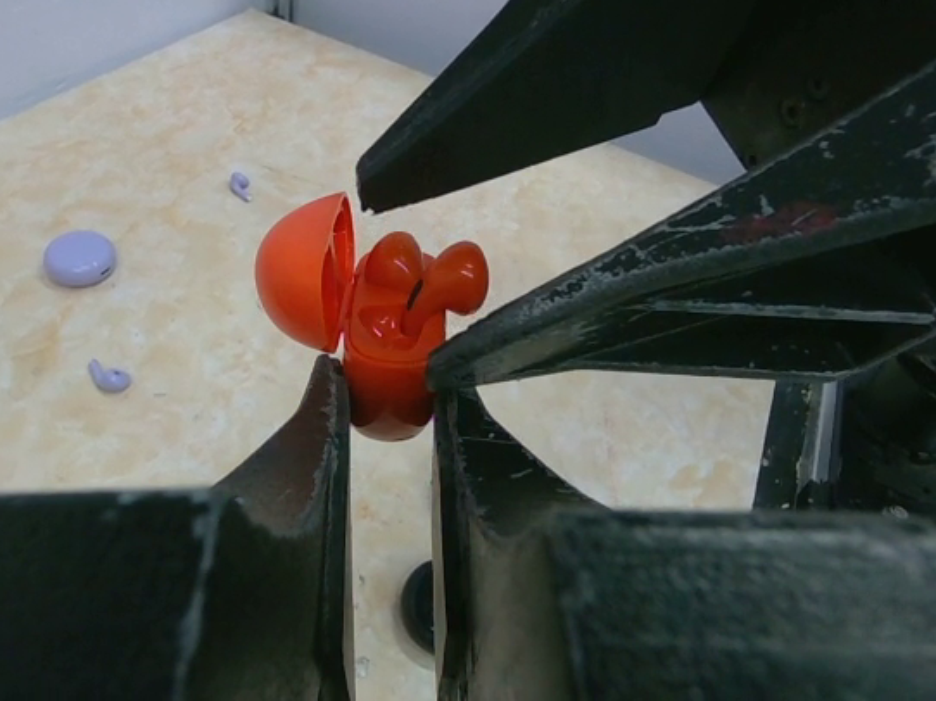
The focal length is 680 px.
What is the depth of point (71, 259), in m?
0.486
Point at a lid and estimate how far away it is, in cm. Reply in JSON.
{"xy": [308, 252], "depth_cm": 12.7}
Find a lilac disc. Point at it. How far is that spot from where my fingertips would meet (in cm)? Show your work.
Where the fingertips would meet: at (400, 374), depth: about 14.9 cm
Lilac disc: at (82, 259), depth: about 48.8 cm
Forward = object depth - fingertip depth = 48.8 - 14.9 = 33.9 cm
Right of the fingertips: about -22.9 cm
Down from the fingertips: about -3.9 cm
Straight-line distance = sqrt(forward^2 + right^2 + down^2) = sqrt(33.9^2 + (-22.9)^2 + (-3.9)^2) = 41.1 cm
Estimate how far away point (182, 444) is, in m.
0.411
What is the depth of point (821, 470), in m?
0.454
